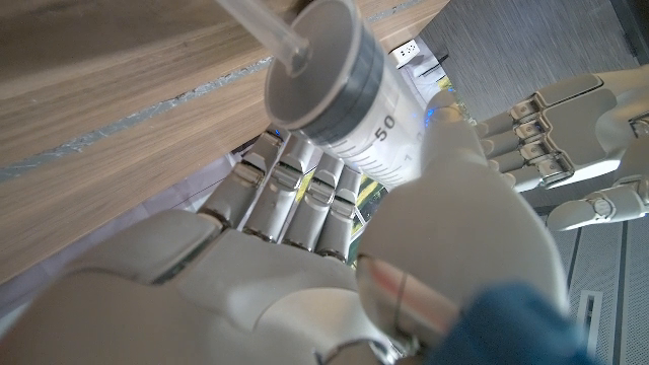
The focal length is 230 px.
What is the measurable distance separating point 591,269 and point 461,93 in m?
1.22

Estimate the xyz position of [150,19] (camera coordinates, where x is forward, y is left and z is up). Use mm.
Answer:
(155, 121, 108)

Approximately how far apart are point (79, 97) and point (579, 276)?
2001 mm

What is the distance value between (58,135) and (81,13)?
110 mm

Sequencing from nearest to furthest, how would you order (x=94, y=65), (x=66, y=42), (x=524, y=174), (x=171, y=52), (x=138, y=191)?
(x=66, y=42) < (x=94, y=65) < (x=171, y=52) < (x=524, y=174) < (x=138, y=191)

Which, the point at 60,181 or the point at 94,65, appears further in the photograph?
the point at 60,181

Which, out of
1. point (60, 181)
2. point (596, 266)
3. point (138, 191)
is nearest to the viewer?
point (60, 181)

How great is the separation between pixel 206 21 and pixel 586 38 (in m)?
1.80

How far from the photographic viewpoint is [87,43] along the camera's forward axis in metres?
0.14

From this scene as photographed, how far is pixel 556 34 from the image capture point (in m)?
1.21

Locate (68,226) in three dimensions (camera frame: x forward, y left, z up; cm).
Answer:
(31.6, 36.2, -4.6)

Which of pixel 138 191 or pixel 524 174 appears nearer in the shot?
pixel 524 174

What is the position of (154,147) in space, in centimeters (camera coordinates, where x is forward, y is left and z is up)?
(29.2, 22.3, 5.1)

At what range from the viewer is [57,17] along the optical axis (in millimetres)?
123

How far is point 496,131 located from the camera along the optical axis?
0.23 meters

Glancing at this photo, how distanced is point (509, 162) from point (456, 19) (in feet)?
5.48

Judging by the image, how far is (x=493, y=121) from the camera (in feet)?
0.78

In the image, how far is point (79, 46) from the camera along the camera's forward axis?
141 mm

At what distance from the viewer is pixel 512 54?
4.411 ft

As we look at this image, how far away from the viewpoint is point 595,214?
0.528 ft

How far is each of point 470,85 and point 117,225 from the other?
192.3 cm

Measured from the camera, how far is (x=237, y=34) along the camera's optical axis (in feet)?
0.73

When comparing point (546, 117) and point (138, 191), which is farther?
point (138, 191)
